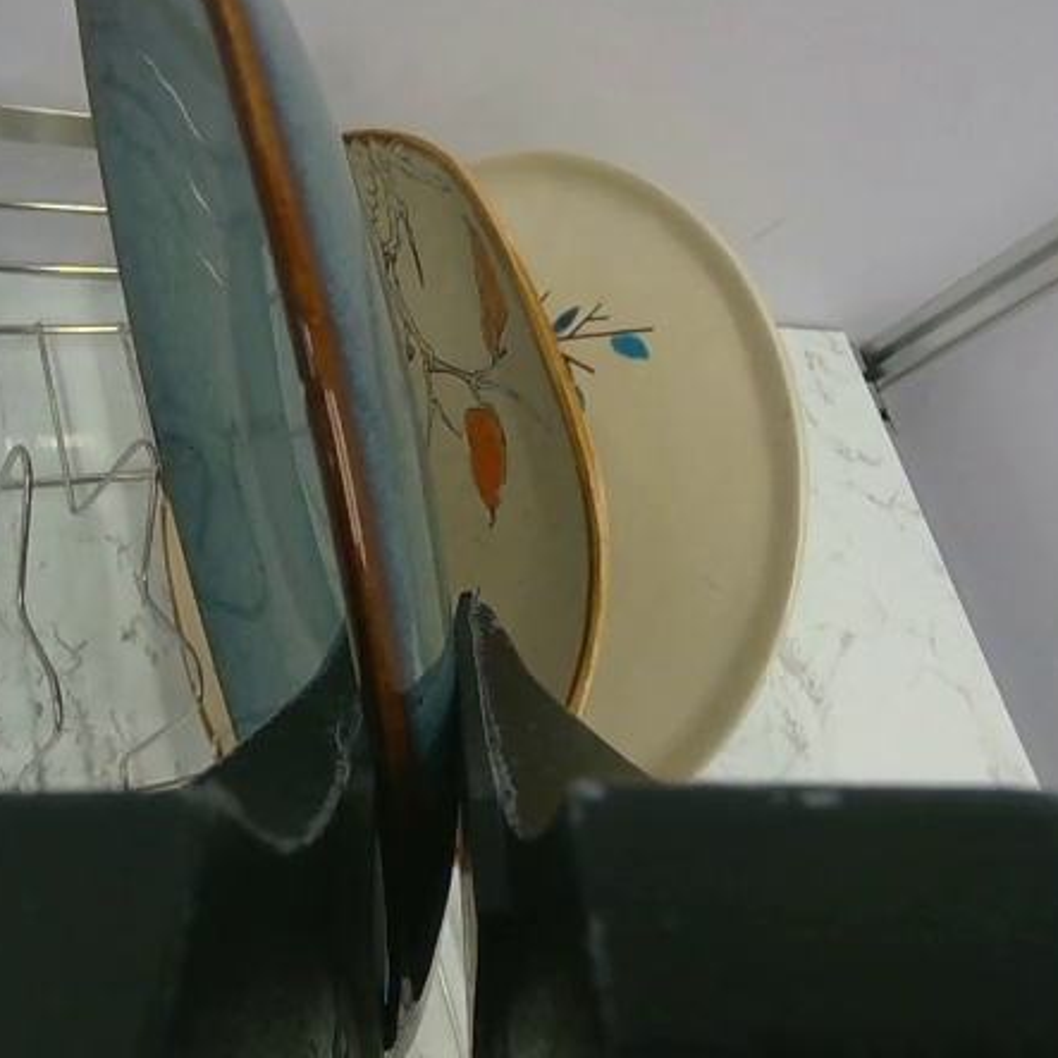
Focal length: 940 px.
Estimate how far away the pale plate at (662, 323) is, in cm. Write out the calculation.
Actual size ≈ 15.1 cm
Edge pixels: (609, 168), (726, 734)
Size in pixels = √((726 - 609)² + (734 - 168)²) = 578 px
Depth = focal length · actual size / size in pixels = 940 · 15.1 / 578 = 24.6 cm
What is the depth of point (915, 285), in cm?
58.8
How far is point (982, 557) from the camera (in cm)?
61.5
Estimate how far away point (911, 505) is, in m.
0.579
